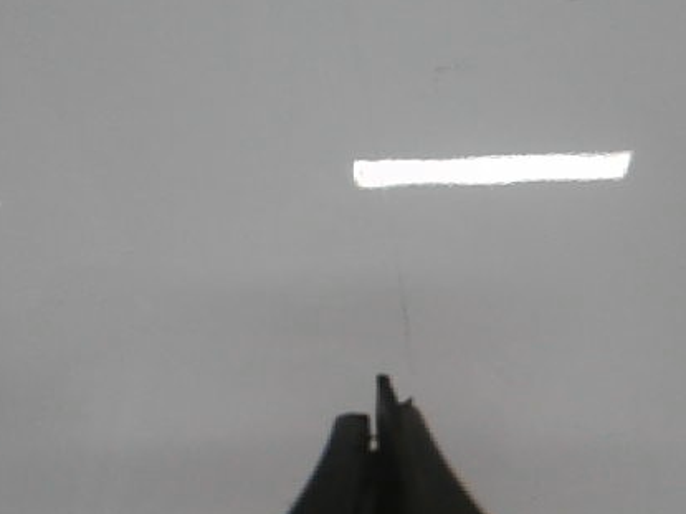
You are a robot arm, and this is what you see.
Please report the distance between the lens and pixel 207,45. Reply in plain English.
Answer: Roughly 0.319 m.
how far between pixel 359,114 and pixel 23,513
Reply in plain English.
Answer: The distance is about 0.214 m.
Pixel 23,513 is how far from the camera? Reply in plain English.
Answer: Estimated at 0.344 m.
